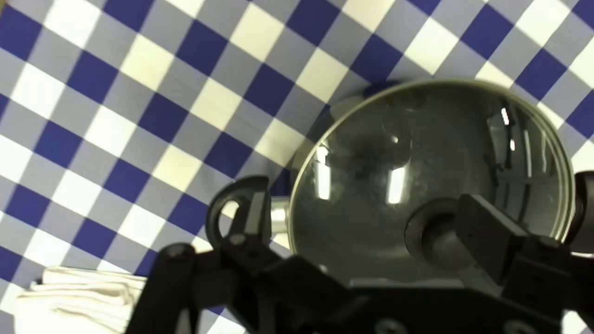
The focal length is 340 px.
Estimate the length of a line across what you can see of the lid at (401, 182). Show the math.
Real size ~ 23.1 cm
Opposite edges: (291, 196), (568, 163)
Size in the image = sqrt((568 - 291)**2 + (196 - 163)**2) = 279 px
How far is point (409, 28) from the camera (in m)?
0.350
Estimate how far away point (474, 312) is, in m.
0.087
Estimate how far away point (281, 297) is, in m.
0.089
